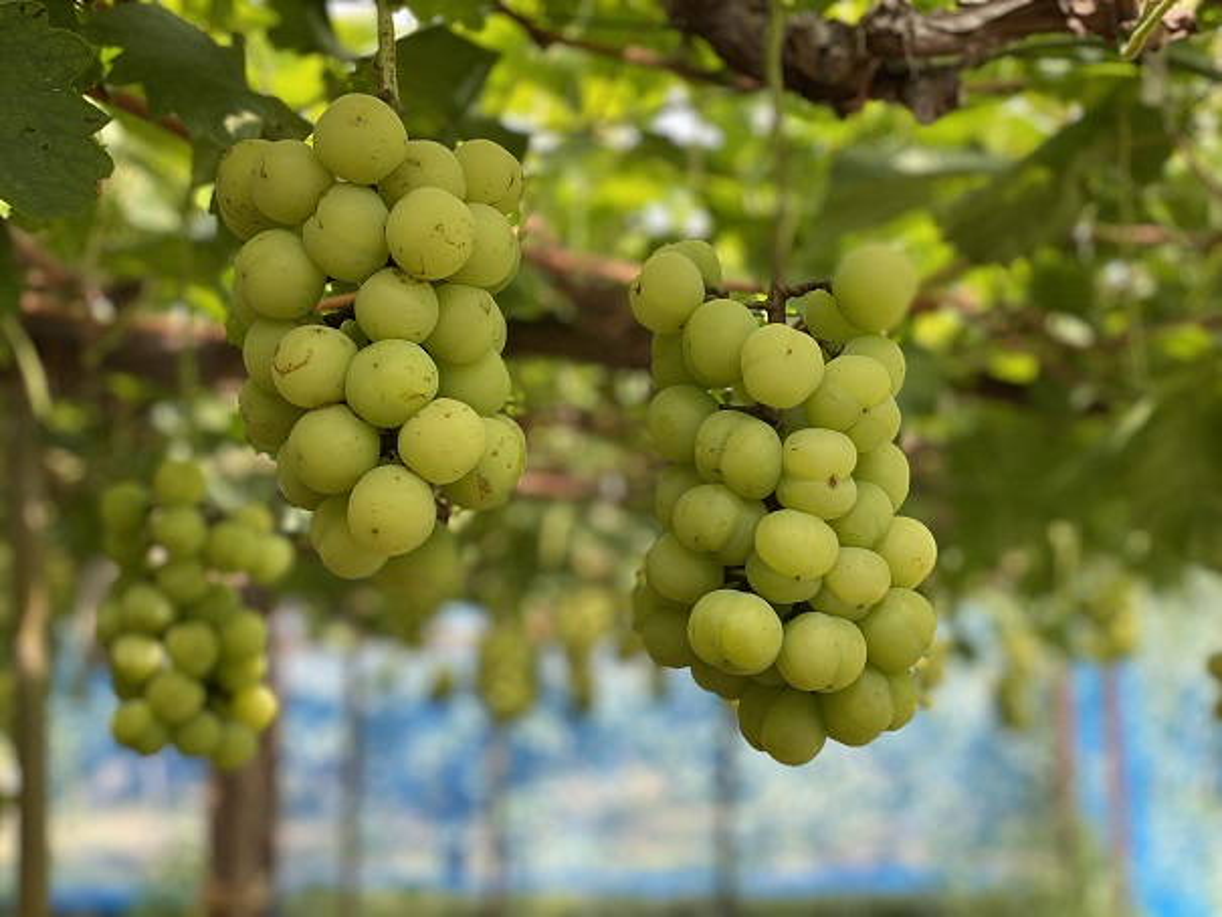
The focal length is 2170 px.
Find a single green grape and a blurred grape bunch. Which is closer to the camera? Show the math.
Single green grape: at (360, 138), depth ≈ 67.7 cm
Blurred grape bunch: at (186, 617), depth ≈ 98.8 cm
Compare the depths: 67.7 < 98.8
Closer: single green grape
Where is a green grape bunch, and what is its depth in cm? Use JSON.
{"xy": [786, 499], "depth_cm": 69.6}
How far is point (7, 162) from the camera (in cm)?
74.0
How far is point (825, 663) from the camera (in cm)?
67.9
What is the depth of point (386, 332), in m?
0.673
